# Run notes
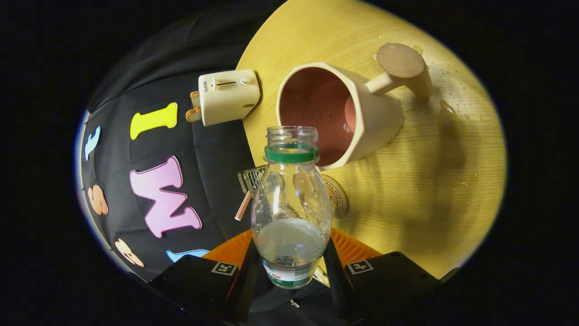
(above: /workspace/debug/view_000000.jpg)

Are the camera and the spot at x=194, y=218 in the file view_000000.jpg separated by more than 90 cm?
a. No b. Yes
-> a
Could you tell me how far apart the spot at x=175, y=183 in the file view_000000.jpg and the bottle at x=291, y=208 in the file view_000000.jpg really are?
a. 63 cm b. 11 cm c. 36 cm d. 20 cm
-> a
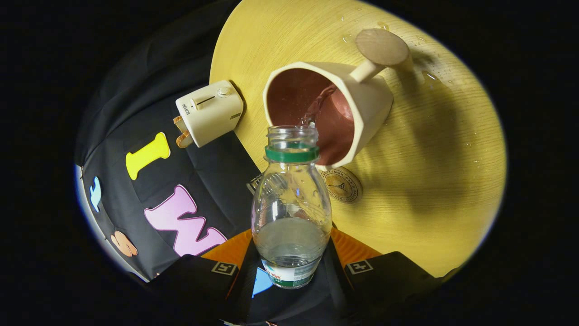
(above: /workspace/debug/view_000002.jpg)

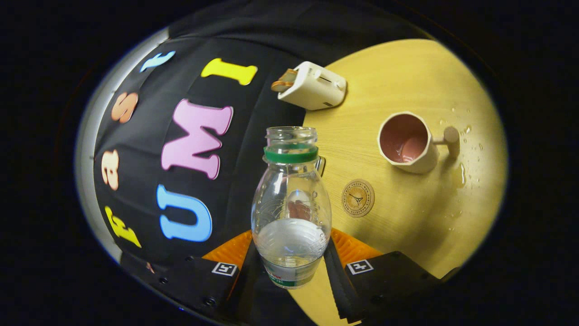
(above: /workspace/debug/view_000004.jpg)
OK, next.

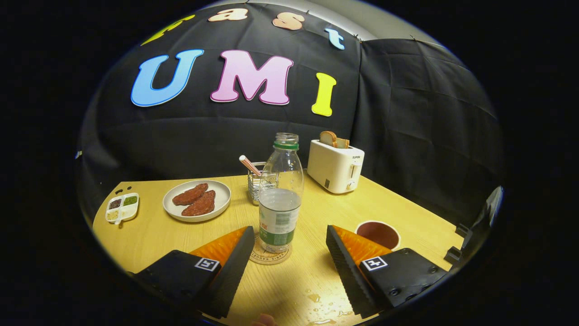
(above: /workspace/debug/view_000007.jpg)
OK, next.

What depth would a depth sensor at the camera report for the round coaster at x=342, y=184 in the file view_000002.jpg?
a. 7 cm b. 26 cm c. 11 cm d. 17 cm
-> b
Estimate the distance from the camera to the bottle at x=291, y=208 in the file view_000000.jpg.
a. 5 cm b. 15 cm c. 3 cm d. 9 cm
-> d
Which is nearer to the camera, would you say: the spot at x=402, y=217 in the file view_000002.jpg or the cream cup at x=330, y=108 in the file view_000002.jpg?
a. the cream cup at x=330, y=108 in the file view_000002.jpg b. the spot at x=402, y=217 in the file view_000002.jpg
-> a
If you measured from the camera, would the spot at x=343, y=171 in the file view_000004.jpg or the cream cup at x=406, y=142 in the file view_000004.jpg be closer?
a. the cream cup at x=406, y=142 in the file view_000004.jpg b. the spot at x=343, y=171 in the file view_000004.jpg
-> a
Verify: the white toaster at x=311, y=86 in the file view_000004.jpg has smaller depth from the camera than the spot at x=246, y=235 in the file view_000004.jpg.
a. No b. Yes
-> a
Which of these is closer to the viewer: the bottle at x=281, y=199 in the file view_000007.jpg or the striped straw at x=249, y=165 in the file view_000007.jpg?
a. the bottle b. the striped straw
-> a
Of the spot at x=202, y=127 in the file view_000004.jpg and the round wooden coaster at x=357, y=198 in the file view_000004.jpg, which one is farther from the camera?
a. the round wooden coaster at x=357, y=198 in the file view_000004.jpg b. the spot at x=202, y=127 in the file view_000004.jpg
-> b
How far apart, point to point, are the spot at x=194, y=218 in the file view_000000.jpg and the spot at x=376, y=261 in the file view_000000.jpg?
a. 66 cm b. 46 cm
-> a
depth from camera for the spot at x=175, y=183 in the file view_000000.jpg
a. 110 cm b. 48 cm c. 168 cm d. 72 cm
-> b
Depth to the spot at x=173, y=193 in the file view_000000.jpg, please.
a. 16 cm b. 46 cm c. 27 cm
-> b
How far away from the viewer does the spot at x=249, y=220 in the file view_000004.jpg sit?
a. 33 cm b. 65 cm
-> b
